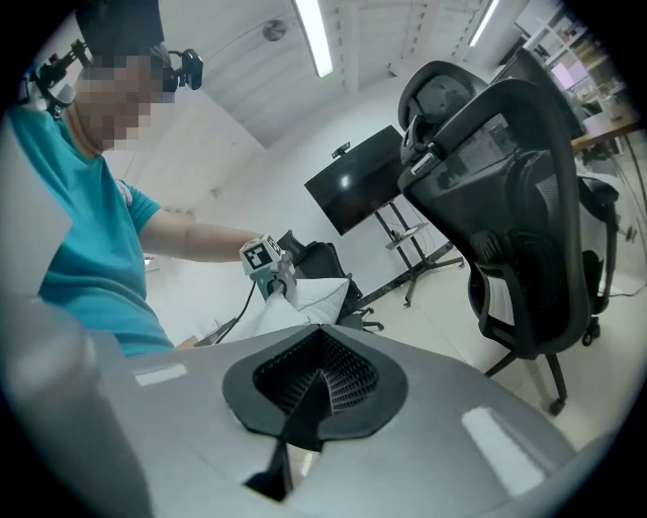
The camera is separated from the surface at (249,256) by 0.32 m.
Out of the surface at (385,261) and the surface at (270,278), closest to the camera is the surface at (270,278).
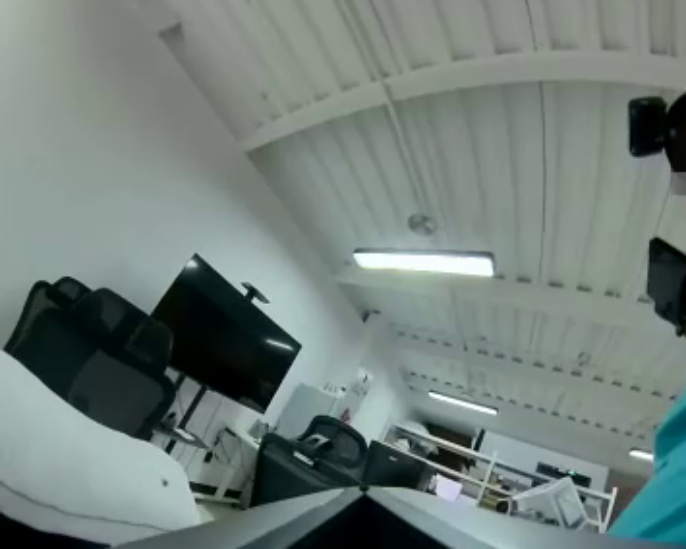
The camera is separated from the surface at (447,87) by 1.39 m.
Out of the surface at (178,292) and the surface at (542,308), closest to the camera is the surface at (178,292).
